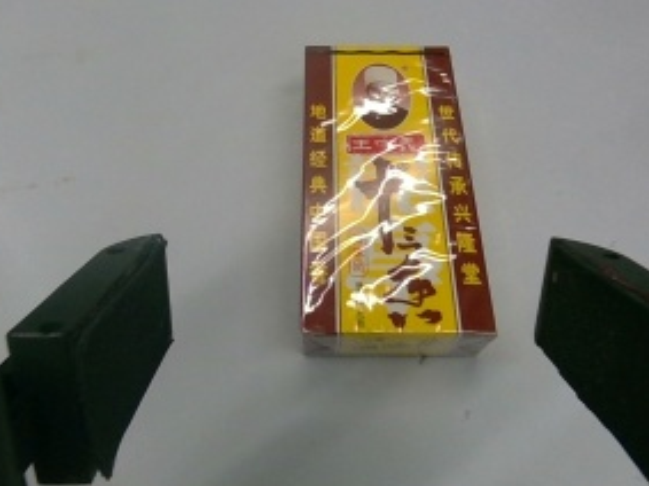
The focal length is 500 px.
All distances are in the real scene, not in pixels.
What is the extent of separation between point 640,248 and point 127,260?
0.185m

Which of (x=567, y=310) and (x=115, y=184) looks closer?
(x=567, y=310)

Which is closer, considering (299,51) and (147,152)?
(147,152)

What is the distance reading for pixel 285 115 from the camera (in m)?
0.213

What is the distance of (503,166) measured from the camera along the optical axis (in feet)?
0.673

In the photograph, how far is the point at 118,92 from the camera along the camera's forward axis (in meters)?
0.216

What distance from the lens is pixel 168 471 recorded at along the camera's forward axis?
0.494ft

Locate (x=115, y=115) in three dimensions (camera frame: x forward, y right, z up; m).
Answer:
(0.211, -0.090, 0.055)

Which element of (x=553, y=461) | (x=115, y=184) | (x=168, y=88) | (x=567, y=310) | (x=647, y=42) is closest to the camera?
(x=567, y=310)

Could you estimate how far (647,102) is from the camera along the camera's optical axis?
222mm

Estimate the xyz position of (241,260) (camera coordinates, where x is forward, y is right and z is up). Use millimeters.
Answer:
(183, -31, -6)

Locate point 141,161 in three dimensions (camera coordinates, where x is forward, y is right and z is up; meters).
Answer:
(0.201, -0.075, 0.033)

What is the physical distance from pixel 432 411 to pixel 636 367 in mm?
92

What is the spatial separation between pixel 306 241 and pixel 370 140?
0.046m

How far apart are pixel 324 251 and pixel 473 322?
0.050m

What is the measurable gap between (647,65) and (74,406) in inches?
10.55

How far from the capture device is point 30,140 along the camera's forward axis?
0.204 meters

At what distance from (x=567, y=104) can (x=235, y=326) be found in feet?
0.562

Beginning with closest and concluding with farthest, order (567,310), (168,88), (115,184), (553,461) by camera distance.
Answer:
1. (567,310)
2. (553,461)
3. (115,184)
4. (168,88)

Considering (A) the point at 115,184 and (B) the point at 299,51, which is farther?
(B) the point at 299,51

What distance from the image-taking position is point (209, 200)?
7.61 inches

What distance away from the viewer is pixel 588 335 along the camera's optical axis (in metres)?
0.087

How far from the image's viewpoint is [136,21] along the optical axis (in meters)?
0.236
